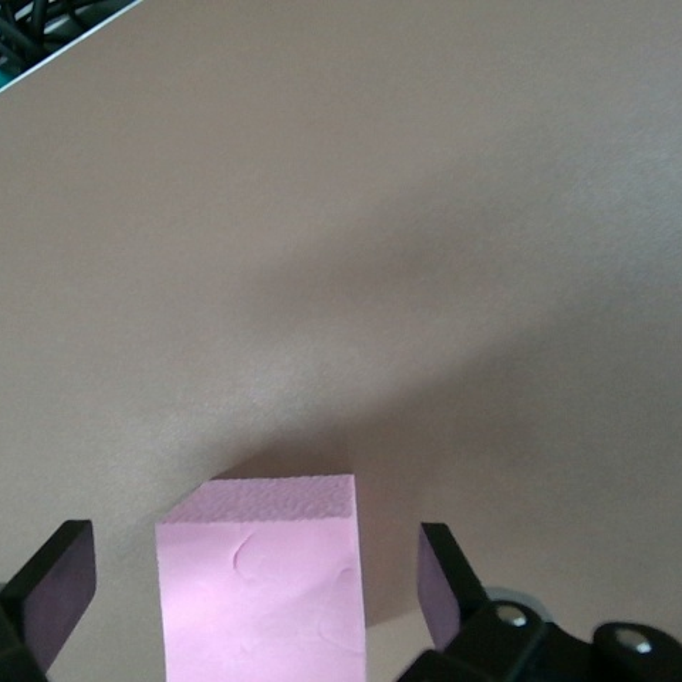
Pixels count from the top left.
how far r the fingers from the pink block seen at (259,553)
(in mm) Reply in plain English. Answer: Straight-line range from the fingertips to the pink block seen at (259,553): 2 millimeters.
